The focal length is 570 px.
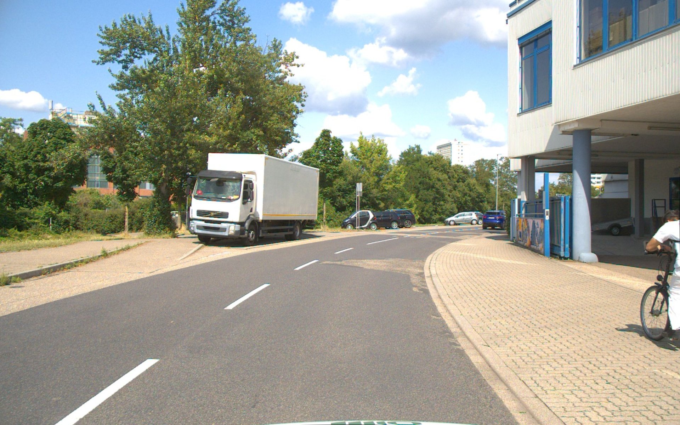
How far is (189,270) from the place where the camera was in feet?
47.0

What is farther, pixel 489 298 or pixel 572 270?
pixel 572 270

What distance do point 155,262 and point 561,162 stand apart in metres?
22.5

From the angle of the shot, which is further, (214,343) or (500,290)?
(500,290)

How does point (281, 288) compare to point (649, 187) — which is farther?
point (649, 187)

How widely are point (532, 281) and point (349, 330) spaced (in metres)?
7.21

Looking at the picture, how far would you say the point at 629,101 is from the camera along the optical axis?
617 inches

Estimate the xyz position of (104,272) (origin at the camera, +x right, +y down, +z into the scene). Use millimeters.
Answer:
(-5528, 1388, 13113)

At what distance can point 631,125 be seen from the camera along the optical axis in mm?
18462

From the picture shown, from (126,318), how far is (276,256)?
11.1m

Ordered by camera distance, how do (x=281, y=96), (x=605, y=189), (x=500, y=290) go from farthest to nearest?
1. (x=605, y=189)
2. (x=281, y=96)
3. (x=500, y=290)

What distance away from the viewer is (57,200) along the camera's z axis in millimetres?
39496

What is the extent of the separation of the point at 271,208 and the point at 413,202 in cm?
4756

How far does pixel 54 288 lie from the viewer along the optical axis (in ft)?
34.3

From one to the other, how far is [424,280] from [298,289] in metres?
3.65

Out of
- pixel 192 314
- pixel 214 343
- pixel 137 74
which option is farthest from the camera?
pixel 137 74

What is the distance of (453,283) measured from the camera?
42.5 feet

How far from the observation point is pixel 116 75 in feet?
94.0

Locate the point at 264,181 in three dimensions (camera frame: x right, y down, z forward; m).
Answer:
(-3.29, -1.05, 23.20)

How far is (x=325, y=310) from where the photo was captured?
881cm

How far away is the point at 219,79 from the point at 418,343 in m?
25.7

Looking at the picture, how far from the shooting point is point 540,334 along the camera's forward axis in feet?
24.7

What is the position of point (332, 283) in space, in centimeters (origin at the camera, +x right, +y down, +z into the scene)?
(-29, 151, 1227)
